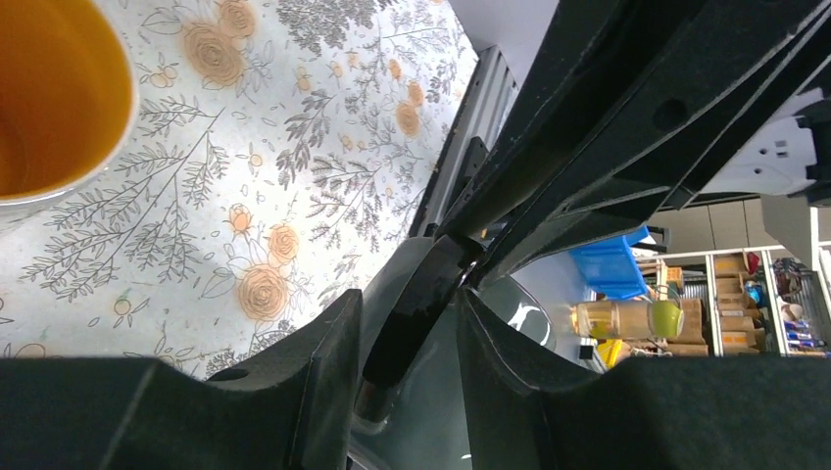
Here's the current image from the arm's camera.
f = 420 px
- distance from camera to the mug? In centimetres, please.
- Close to 15.2 cm.
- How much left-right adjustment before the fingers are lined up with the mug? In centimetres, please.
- Looks like 12.5 cm left.
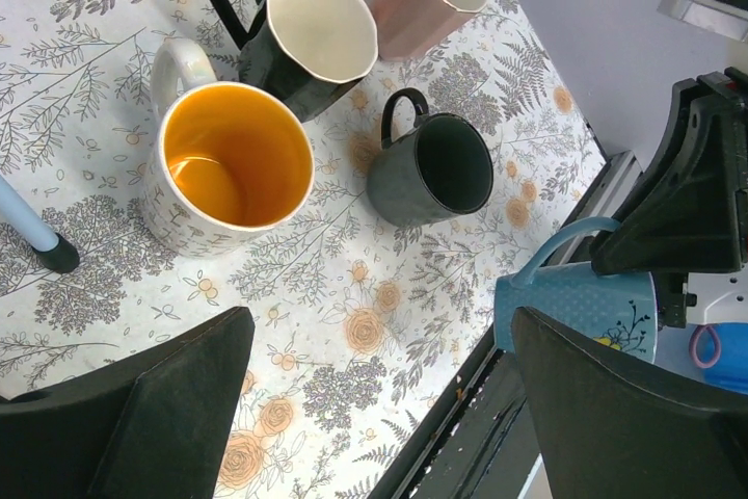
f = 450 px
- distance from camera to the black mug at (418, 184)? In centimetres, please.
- Close to 36.3 cm.
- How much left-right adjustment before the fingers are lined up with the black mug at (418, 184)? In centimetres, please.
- Looks like 2.3 cm right.
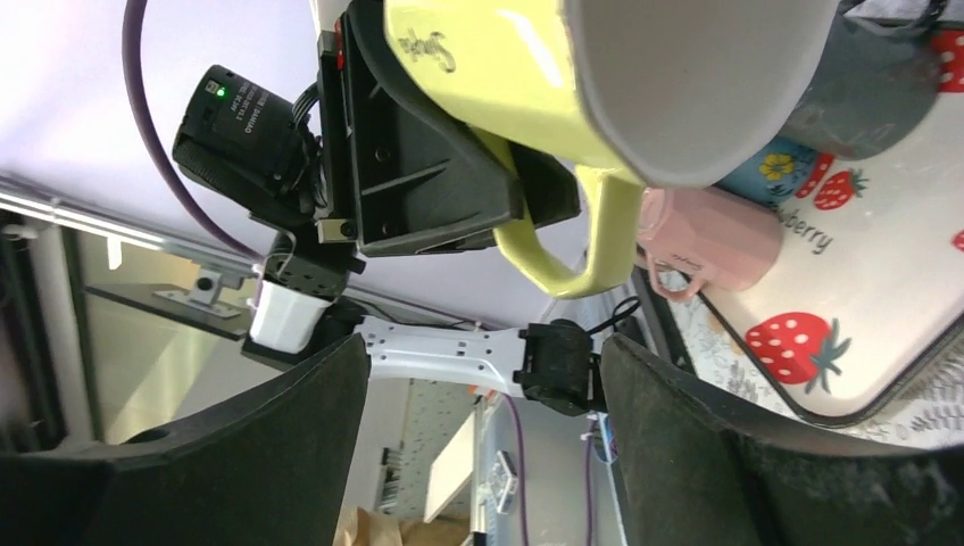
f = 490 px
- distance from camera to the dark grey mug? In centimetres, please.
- Close to 33.2 cm.
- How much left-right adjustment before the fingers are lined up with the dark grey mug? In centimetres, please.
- Looks like 26.2 cm right.
